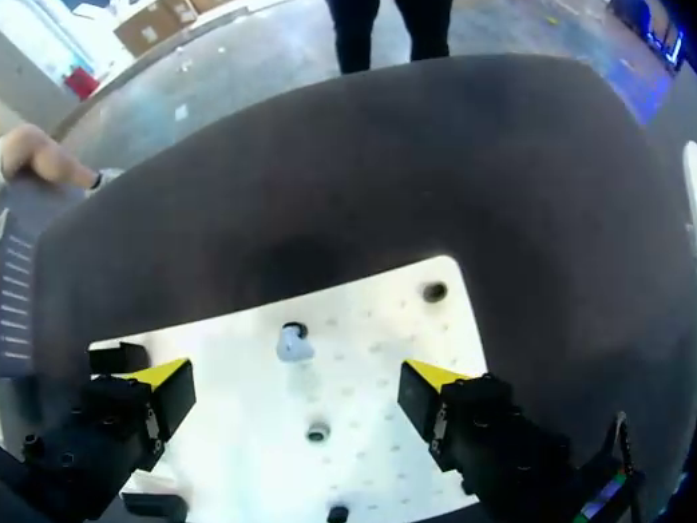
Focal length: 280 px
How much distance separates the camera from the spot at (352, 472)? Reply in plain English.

The spot at (352, 472) has a depth from the camera of 12.8 cm.

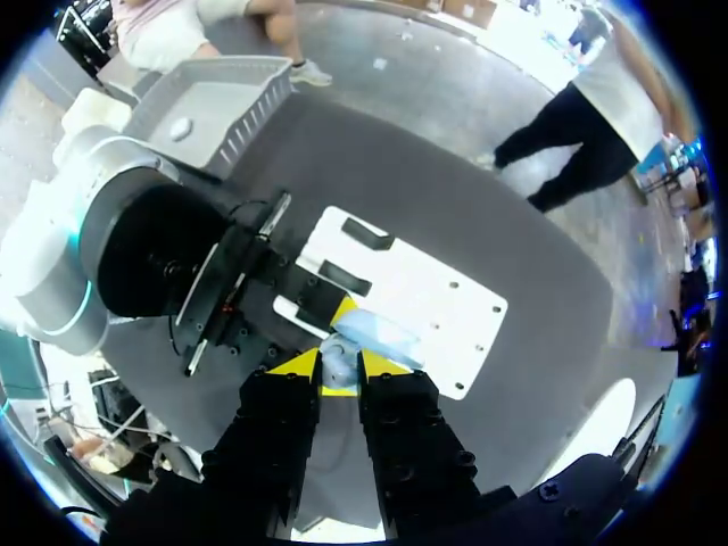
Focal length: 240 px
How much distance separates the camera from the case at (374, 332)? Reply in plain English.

The case at (374, 332) has a depth from the camera of 10.2 cm.

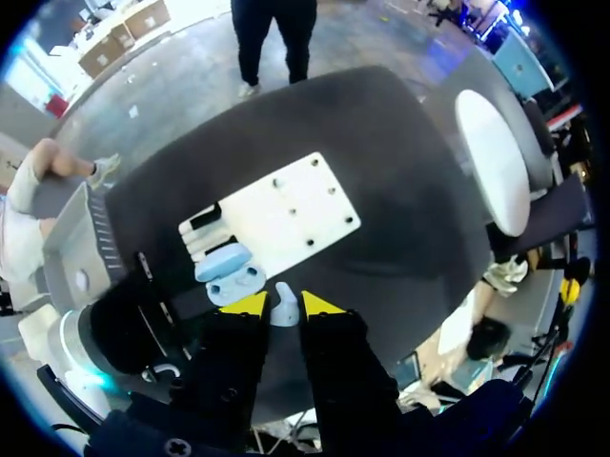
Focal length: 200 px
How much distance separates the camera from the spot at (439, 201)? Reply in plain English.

The spot at (439, 201) has a depth from the camera of 37.2 cm.

